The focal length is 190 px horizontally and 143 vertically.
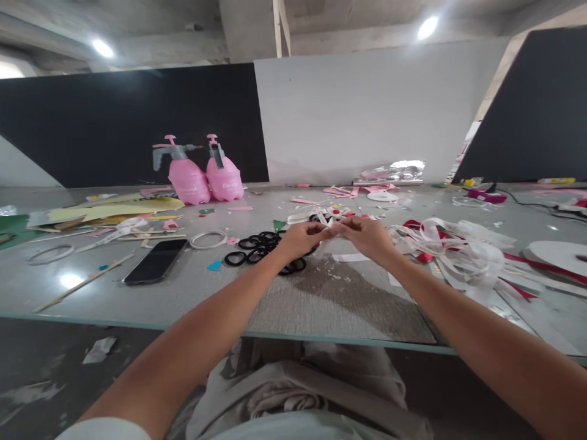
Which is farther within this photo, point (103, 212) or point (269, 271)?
point (103, 212)

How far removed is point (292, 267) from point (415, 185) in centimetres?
89.5

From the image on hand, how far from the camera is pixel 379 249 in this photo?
322 millimetres

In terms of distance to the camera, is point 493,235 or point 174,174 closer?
point 493,235

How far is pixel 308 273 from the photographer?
38.2 centimetres

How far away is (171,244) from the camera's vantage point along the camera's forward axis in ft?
1.567

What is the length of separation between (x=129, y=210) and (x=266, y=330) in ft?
2.633

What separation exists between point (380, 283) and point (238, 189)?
67.7 centimetres

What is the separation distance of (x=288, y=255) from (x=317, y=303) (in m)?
0.113

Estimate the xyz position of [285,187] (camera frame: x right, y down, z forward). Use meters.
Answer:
(-0.041, -0.216, 0.974)

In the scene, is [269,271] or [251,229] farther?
[251,229]

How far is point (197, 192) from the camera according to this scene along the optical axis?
75.6 cm

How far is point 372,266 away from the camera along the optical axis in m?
0.404

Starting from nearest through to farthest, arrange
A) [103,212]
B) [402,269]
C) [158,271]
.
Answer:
1. [402,269]
2. [158,271]
3. [103,212]

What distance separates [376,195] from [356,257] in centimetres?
49.7

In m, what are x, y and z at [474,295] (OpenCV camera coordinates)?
(0.302, 0.167, 0.331)

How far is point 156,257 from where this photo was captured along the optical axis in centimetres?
43.6

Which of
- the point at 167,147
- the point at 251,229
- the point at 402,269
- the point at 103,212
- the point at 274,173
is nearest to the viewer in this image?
the point at 402,269

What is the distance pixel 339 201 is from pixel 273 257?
52.4cm

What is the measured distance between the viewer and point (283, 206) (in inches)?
28.78

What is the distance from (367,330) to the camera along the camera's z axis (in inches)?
10.82

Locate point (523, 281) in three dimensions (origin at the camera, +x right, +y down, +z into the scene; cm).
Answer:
(40.2, 14.4, 34.9)

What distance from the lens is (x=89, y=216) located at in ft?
2.261
